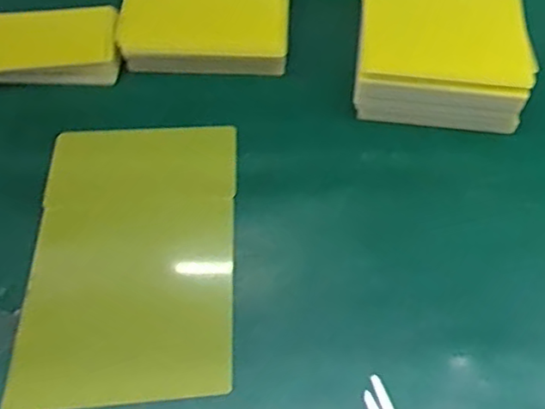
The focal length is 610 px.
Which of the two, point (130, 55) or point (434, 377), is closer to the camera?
point (434, 377)

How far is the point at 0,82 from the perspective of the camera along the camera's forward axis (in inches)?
20.02

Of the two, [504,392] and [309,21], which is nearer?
[504,392]

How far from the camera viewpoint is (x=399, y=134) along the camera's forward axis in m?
0.504

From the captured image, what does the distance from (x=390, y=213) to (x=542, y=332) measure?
137 millimetres

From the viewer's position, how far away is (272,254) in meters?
0.443

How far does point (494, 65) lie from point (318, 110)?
16.1cm

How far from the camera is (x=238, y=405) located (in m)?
0.393

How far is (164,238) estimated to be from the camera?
1.466 ft

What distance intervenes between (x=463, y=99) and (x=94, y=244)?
0.975 ft

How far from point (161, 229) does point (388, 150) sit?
0.191 m

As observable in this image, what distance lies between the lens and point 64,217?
0.443 meters

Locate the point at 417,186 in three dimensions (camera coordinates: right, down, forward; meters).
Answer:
(0.116, -0.015, 0.474)

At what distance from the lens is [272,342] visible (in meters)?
0.412

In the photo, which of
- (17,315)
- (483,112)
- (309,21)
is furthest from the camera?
(309,21)

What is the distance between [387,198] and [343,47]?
173mm

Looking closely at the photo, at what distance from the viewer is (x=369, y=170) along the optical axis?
1.592ft

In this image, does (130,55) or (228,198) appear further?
(130,55)

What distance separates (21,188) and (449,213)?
12.47 inches

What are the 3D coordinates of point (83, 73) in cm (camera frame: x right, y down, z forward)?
(-15.3, -10.9, 51.7)

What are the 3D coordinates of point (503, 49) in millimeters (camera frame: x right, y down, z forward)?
(203, -136, 502)

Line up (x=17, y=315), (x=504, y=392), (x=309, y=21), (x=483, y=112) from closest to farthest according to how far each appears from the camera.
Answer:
1. (x=504, y=392)
2. (x=17, y=315)
3. (x=483, y=112)
4. (x=309, y=21)

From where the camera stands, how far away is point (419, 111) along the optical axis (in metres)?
0.491
